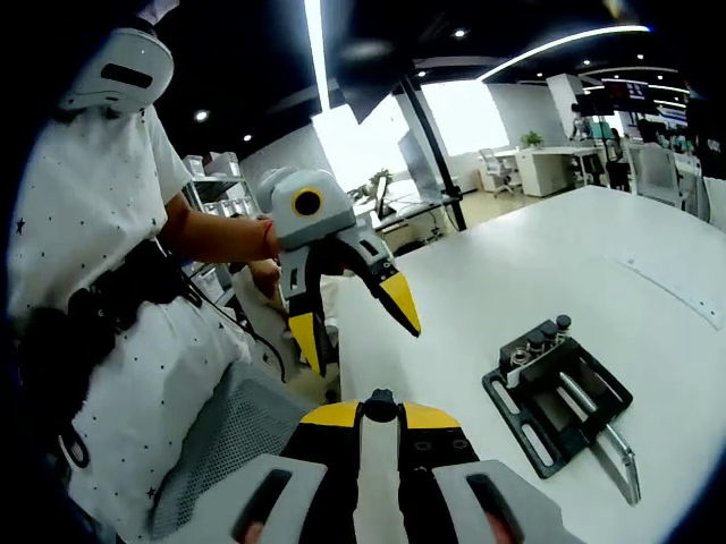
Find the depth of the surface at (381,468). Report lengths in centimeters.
Roughly 21.0 cm

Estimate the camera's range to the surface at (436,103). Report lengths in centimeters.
Roughly 370.6 cm

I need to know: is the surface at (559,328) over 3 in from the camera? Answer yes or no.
Yes

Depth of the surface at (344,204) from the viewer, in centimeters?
Roughly 21.5 cm

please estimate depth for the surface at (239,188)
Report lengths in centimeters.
Roughly 289.1 cm

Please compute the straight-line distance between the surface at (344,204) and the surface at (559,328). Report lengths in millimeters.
Roughly 262 mm

